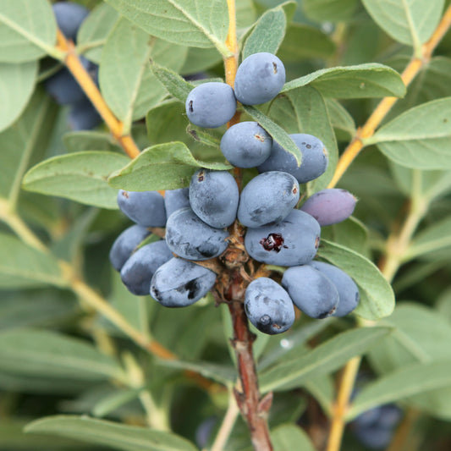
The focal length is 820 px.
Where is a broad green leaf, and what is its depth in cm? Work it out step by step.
Position in the image: (321, 358)
Edges: (261, 387), (387, 327)
Apparent size = sqrt((387 - 261)**2 + (387 - 327)**2) = 140 px
Real size ~ 3.8 cm
Distance from the camera = focal length * real size / apparent size = 820 * 3.8 / 140 = 22.3 cm
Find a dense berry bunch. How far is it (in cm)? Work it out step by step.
Position in the image: (247, 207)
Edges: (250, 319), (252, 55)
Apparent size = sqrt((252 - 250)**2 + (319 - 55)**2) = 264 px
Real size ~ 5.8 cm
Distance from the camera = focal length * real size / apparent size = 820 * 5.8 / 264 = 18.0 cm
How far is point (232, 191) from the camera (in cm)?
17.6
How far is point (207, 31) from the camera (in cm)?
19.5
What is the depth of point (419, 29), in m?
0.236
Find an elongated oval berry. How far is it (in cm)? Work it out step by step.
Position in the image: (285, 240)
Edges: (246, 250), (320, 233)
Apparent size = sqrt((320 - 246)**2 + (250 - 233)**2) = 76 px
Real size ~ 1.7 cm
Distance from the camera = focal length * real size / apparent size = 820 * 1.7 / 76 = 18.3 cm
